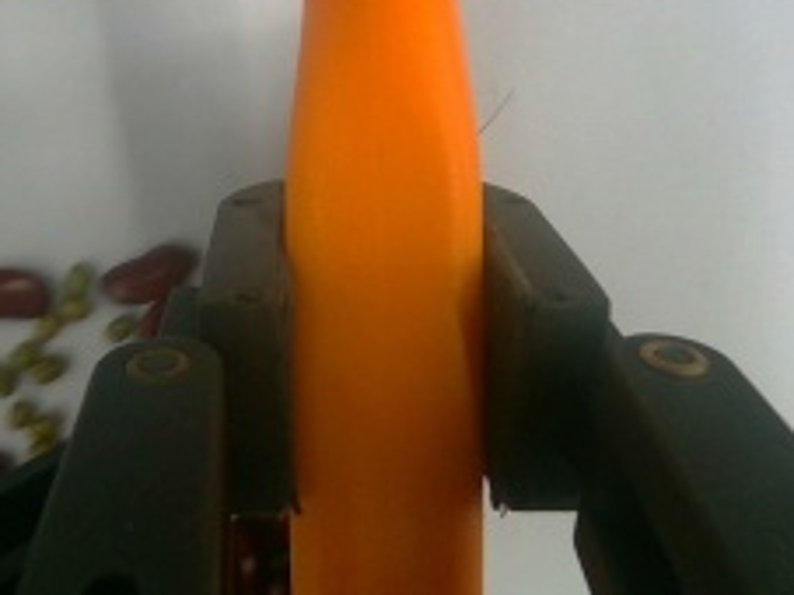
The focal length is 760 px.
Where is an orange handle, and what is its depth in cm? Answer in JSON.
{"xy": [383, 148], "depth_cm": 7.2}
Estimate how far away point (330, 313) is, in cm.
7.2
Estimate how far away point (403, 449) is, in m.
0.07
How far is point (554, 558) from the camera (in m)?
0.16
